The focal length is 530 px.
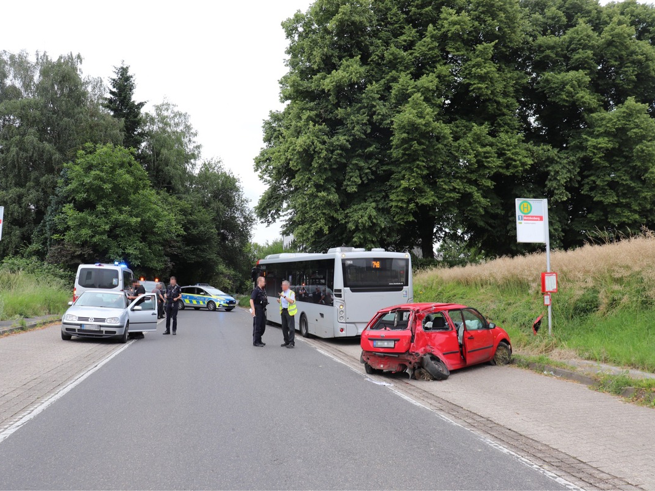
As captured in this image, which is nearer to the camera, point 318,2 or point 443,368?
point 443,368

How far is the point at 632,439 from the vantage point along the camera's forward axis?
5.98 metres

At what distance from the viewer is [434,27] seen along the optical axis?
26153 millimetres

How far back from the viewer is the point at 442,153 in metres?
24.0

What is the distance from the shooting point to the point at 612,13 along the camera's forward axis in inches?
1073

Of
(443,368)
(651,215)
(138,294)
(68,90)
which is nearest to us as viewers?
(443,368)

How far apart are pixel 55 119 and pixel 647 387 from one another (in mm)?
41577

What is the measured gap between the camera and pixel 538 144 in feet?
92.2

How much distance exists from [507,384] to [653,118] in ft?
72.2

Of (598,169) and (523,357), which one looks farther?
(598,169)

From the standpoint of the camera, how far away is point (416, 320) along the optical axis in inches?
389

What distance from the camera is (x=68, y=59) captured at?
40.7 meters

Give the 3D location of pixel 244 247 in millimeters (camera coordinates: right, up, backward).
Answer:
(-9599, -250, -61480)

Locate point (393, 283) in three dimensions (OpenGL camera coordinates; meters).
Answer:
(2.01, -1.17, -16.30)

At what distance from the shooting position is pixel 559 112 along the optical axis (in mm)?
27710

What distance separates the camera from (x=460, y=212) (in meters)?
25.7

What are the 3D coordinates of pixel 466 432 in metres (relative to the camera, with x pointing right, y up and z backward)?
(1.60, -2.16, -6.22)

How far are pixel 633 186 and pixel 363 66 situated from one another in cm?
1357

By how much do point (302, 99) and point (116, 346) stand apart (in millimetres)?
16291

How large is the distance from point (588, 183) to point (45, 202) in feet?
117

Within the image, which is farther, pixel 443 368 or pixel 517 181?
pixel 517 181

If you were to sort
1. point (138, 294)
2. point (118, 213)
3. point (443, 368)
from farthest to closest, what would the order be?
1. point (118, 213)
2. point (138, 294)
3. point (443, 368)

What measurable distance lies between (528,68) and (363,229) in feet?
43.6
